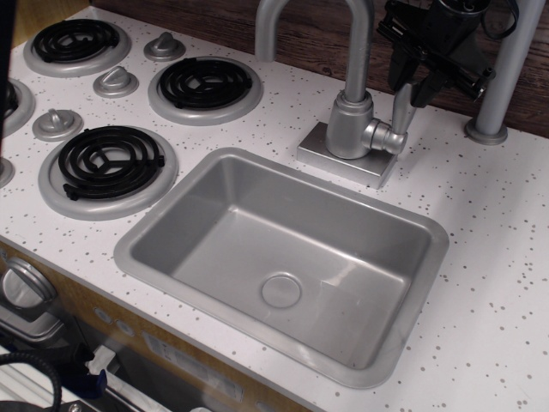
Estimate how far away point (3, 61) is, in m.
0.13
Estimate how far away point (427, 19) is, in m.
0.39
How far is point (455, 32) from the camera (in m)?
0.38
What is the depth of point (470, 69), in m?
0.40
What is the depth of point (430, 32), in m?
0.40
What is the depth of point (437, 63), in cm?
42.0
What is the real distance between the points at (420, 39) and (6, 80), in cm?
34.2
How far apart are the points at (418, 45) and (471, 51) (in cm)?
4.3
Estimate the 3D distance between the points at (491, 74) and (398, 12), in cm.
8.8
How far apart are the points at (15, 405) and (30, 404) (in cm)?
0.7
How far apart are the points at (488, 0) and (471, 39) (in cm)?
4.6
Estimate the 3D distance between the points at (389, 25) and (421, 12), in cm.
2.7
